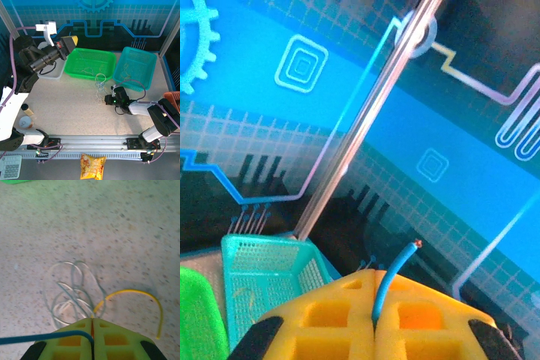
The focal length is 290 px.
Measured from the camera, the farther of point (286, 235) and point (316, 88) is point (286, 235).
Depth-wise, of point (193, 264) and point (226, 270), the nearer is point (226, 270).
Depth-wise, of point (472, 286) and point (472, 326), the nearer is point (472, 326).
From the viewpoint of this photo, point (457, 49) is 733 mm away.
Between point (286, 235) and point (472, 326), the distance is 1018 mm.
